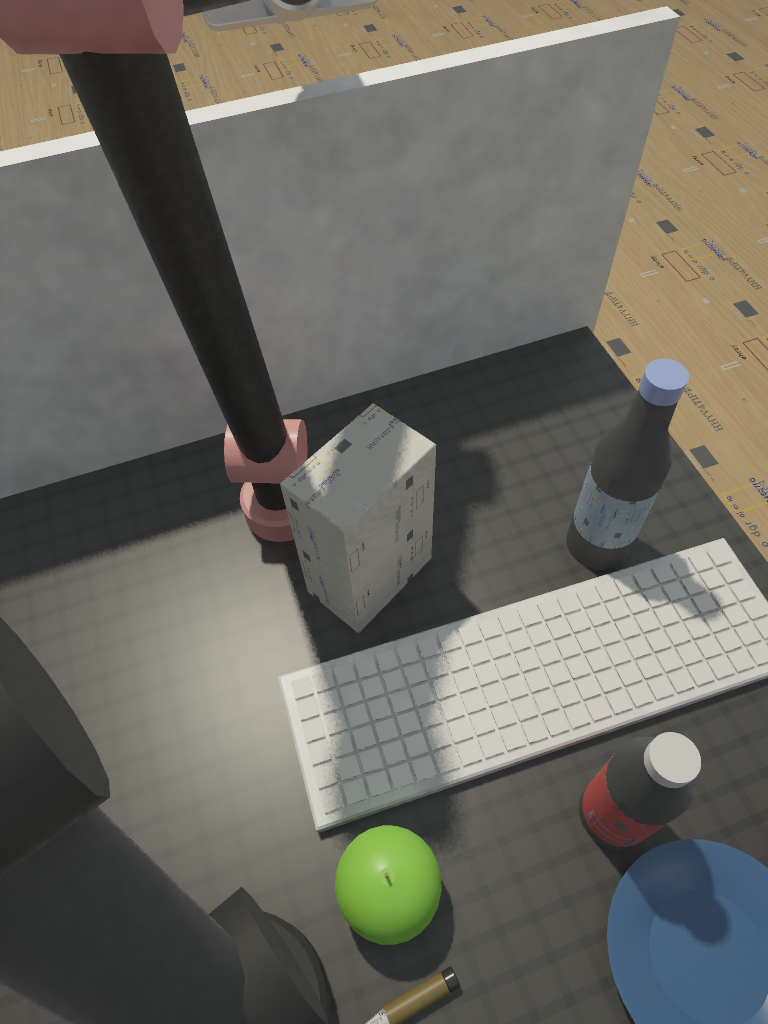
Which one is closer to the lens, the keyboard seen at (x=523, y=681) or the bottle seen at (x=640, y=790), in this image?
The bottle
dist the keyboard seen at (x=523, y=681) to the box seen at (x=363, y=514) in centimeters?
21.5 centimeters
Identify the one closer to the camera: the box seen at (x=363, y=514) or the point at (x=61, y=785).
The point at (x=61, y=785)
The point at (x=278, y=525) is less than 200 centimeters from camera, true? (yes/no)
Yes
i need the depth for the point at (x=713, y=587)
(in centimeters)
66.0 centimeters
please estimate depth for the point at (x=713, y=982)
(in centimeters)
50.7 centimeters
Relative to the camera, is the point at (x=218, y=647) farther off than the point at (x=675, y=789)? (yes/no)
Yes
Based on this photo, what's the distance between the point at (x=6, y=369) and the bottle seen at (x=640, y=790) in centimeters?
60.4 centimeters
